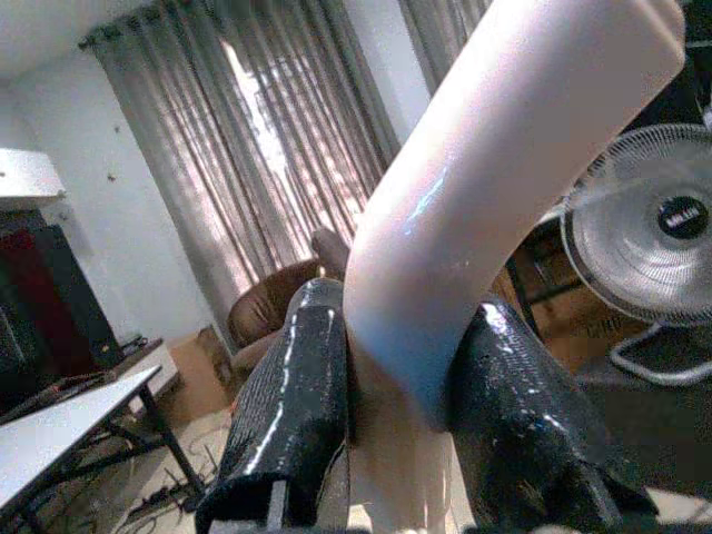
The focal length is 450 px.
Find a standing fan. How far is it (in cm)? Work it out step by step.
Position in the image: (656, 239)
Endpoints: (636, 130), (636, 374)
Apparent size = 374 − 130 = 244 px
Real size ≈ 52.2 cm
Depth = focal length × real size / apparent size = 450 × 52.2 / 244 = 96.3 cm
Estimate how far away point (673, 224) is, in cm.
91.5
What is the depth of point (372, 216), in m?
0.070
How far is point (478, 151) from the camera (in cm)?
6.1
